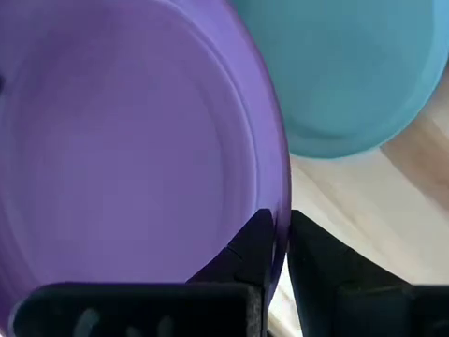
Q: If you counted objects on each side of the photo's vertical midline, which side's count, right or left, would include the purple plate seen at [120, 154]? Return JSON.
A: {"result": "left"}
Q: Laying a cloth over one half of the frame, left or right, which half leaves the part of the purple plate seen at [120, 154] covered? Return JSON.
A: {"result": "left"}
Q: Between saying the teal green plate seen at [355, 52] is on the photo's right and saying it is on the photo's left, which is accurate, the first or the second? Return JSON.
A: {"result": "the first"}
